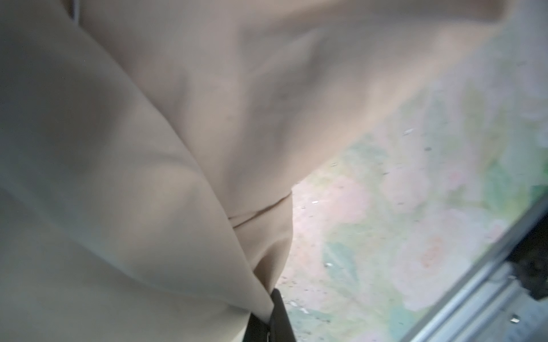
[request] How far to the left or right of where the gripper is pointing is the beige cloth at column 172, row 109 (m)? No need to be exact.
[reply] 0.05m to the left.
[request] Along the gripper's forward direction, how far do the fingertips have left to the beige cloth (m)? No need to be exact.
[reply] 0.04m.
